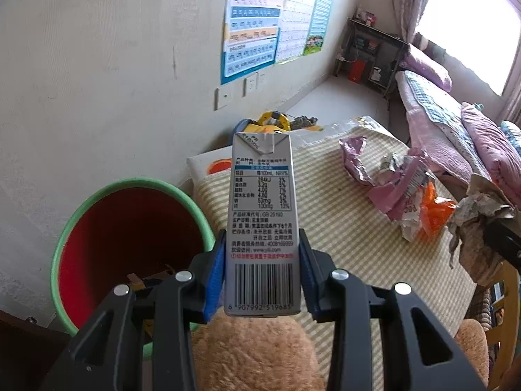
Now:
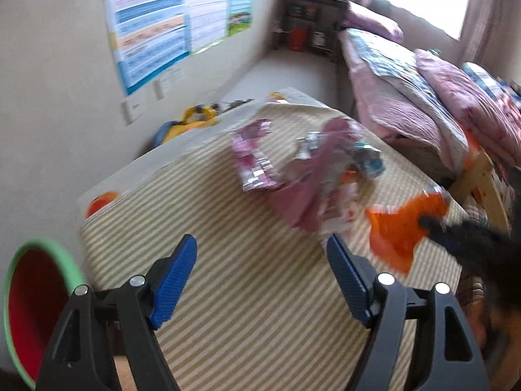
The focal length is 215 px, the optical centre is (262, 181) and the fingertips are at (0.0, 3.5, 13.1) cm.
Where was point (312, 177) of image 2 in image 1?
[401, 182]
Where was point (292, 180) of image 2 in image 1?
[383, 183]
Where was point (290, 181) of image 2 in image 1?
[382, 184]
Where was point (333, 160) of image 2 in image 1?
[416, 174]
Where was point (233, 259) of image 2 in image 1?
[344, 229]
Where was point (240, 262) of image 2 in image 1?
[349, 232]
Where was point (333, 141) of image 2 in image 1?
[416, 162]
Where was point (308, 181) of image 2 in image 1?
[398, 185]
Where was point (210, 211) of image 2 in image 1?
[327, 193]
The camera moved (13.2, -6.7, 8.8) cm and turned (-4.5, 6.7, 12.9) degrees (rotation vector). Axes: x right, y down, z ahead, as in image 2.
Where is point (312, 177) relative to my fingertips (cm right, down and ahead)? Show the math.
In image 1: (401, 182)
Lens distortion: too large to triangulate
Depth ≈ 23.9 cm
Right of the camera ≈ 5.7 cm
Down from the camera ≈ -0.5 cm
From the fingertips = (right, down, depth) - fingertips = (5.7, -0.5, 23.9) - (0.0, 3.5, 13.1) = (5.7, -4.0, 10.8) cm
Between the fingers? no
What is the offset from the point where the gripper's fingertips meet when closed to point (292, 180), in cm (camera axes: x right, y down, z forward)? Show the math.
In image 1: (383, 183)
Lens distortion: too large to triangulate
Depth ≈ 29.5 cm
Right of the camera = (x - centre x) × depth / focal length = (292 - 262) × 29.5 / 215 = 4.1 cm
Down from the camera = (y - centre y) × depth / focal length = (180 - 181) × 29.5 / 215 = -0.1 cm
From the fingertips = (right, down, depth) - fingertips = (4.1, -0.1, 29.5) - (0.0, 3.5, 13.1) = (4.1, -3.6, 16.4) cm
Between the fingers? no
